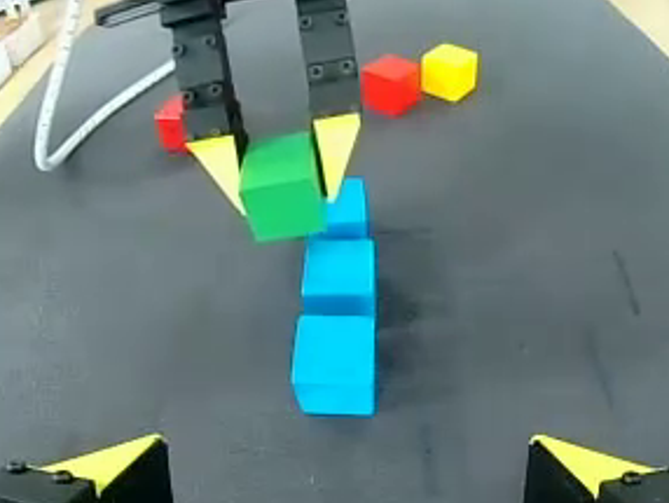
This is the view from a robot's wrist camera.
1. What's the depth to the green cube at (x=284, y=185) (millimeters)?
186 mm.
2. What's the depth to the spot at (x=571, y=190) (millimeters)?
272 mm.
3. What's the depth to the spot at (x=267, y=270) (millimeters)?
250 mm.
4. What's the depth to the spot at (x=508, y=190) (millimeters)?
276 mm.
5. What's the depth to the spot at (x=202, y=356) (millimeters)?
219 mm.
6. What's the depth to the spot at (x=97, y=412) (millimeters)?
202 mm.
